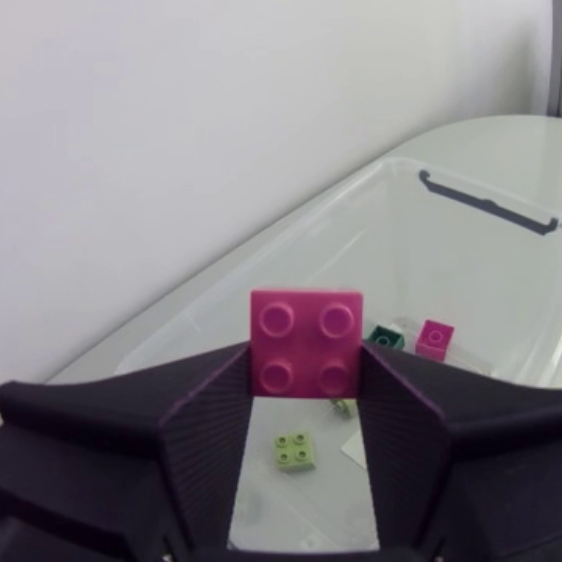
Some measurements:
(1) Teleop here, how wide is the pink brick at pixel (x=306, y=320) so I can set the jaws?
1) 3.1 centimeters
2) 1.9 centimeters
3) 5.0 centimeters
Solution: 1)
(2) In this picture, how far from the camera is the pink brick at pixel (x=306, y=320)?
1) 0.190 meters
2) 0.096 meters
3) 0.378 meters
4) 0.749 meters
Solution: 2)
